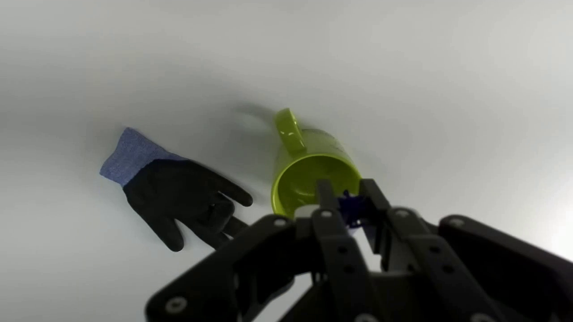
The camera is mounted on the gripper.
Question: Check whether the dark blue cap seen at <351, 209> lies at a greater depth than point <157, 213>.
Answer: nope

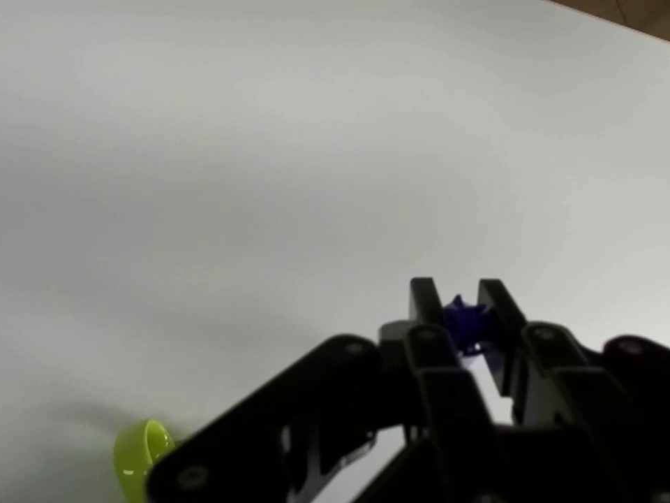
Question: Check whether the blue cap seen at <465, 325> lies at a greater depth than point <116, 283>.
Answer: nope

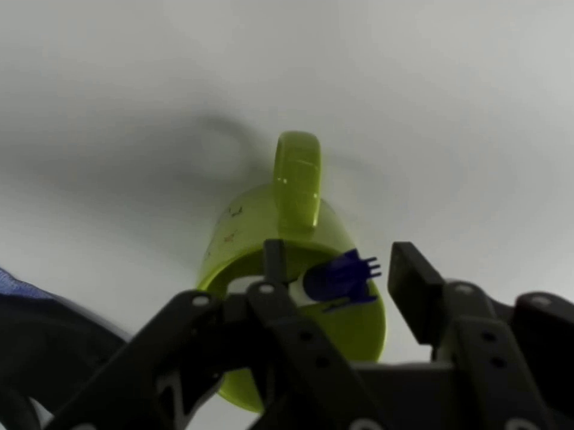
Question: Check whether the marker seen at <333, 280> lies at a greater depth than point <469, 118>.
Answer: nope

